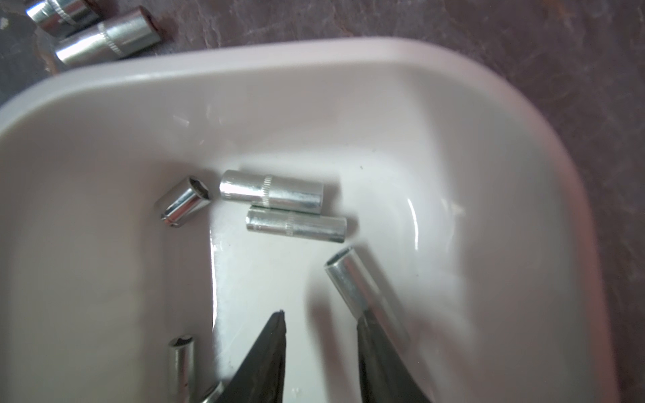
How far forward, along the gripper's axis, is the short shiny socket at pixel (186, 197) from the tips of the jaws?
[1] 3.4 centimetres
[2] 1.7 centimetres
[3] 0.9 centimetres
[4] 6.5 centimetres
=> 1
gripper to the longer silver socket at pixel (267, 190) move?? left right up down fwd back
[1] right by 2.5 centimetres, down by 4.3 centimetres, forward by 3.6 centimetres
[2] left by 2.5 centimetres, up by 4.3 centimetres, forward by 3.6 centimetres
[3] left by 2.5 centimetres, down by 4.3 centimetres, forward by 3.6 centimetres
[4] right by 2.5 centimetres, up by 4.3 centimetres, forward by 3.6 centimetres
=> 2
Give me the in-plane correction for aiming the gripper at the thin socket at pixel (265, 220).
[1] left by 2.7 centimetres, down by 3.0 centimetres
[2] right by 2.7 centimetres, down by 3.0 centimetres
[3] right by 2.7 centimetres, up by 3.0 centimetres
[4] left by 2.7 centimetres, up by 3.0 centimetres
=> 4
Should the jaws be shifted right to match up with the short shiny socket at pixel (186, 197)?
[1] Yes
[2] No
=> 2
